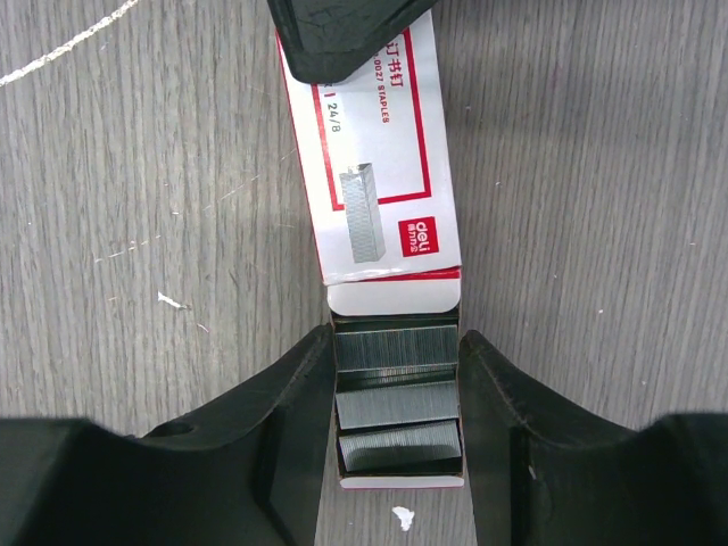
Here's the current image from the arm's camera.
depth order the surface at <183, 223> vs the surface at <491, 518> - farther: surface at <183, 223>
nearer item, the surface at <582, 85> vs the surface at <487, 485>: surface at <487, 485>
the surface at <443, 188> z distance from camera (cm): 13
the surface at <261, 295> depth value (cm): 15
lens-to-surface at <214, 278> distance (cm): 15
the surface at <443, 188>–the surface at <214, 278> distance (cm): 7
